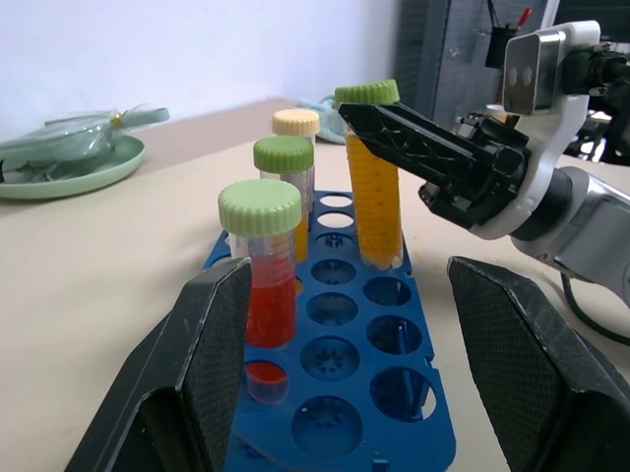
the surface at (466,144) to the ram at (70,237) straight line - Not in frame
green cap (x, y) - (260,209)
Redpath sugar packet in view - Nope
